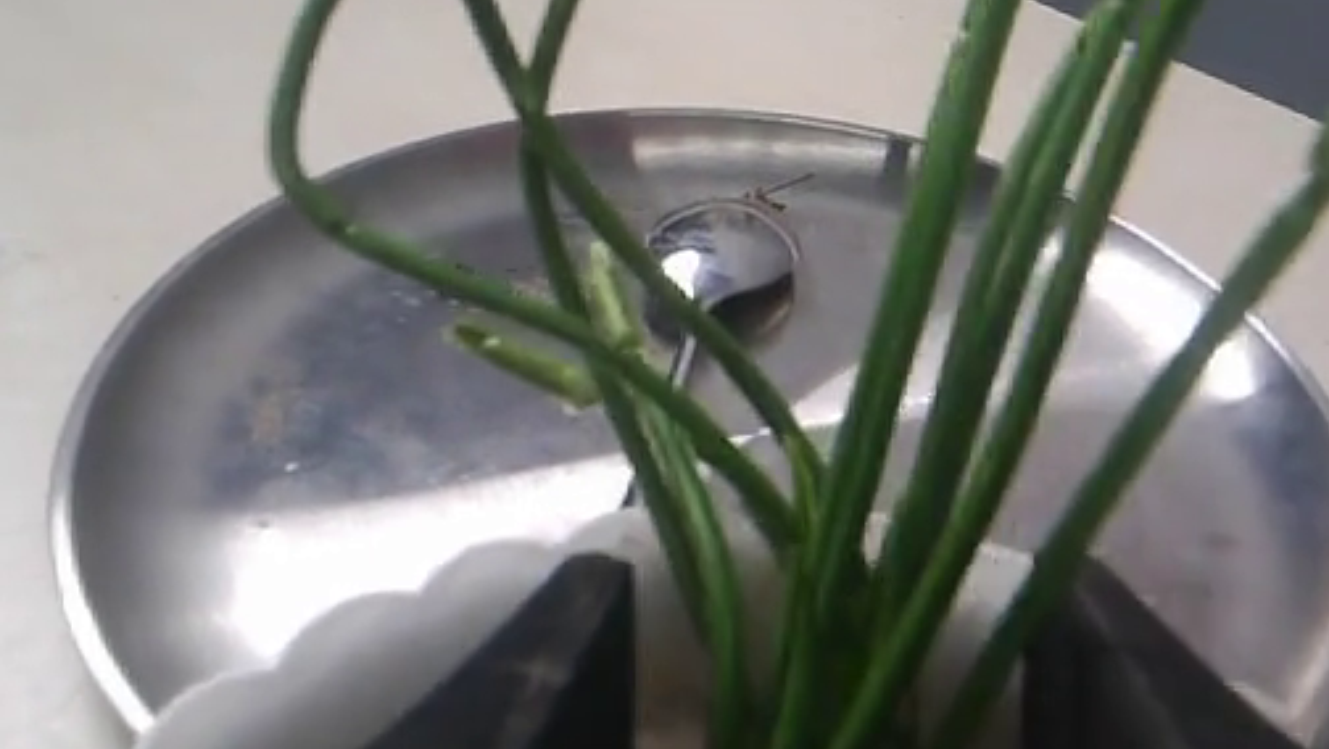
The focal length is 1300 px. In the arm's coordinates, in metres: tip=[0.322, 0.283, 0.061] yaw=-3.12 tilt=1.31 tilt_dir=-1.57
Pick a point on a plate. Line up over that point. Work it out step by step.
Plate: at (283, 452)
Going straight down, the gripper lands at: (835, 646)
Error right in the image ≈ -0.102 m
Error up in the image ≈ 0.116 m
Image right, in the arm's axes = (cos(yaw), sin(yaw)) = (cos(-3.12), sin(-3.12)) = (-1.000, -0.022)
Image up, in the arm's axes = (-sin(yaw), cos(yaw)) = (0.022, -1.000)
Move = error right · image right + error up · image up = -0.102 · (-1.000, -0.022) + 0.116 · (0.022, -1.000) = (0.105, -0.114) m
New position = tip + move = (0.322, 0.283) + (0.105, -0.114) = (0.427, 0.169) m
Length of the move = √(0.105² + (-0.114)²) = 0.155 m
Lined up already (within 0.02 m)? 0.155 ≥ 0.02, so no
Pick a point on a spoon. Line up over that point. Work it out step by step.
Spoon: at (723, 249)
Going straight down, the gripper lands at: (835, 646)
Error right in the image ≈ -0.020 m
Error up in the image ≈ 0.202 m
Image right, in the arm's axes = (cos(yaw), sin(yaw)) = (cos(-3.12), sin(-3.12)) = (-1.000, -0.022)
Image up, in the arm's axes = (-sin(yaw), cos(yaw)) = (0.022, -1.000)
Move = error right · image right + error up · image up = -0.020 · (-1.000, -0.022) + 0.202 · (0.022, -1.000) = (0.024, -0.202) m
New position = tip + move = (0.322, 0.283) + (0.024, -0.202) = (0.346, 0.081) m
Length of the move = √(0.024² + (-0.202)²) = 0.203 m
Lined up already (within 0.02 m)? 0.203 ≥ 0.02, so no
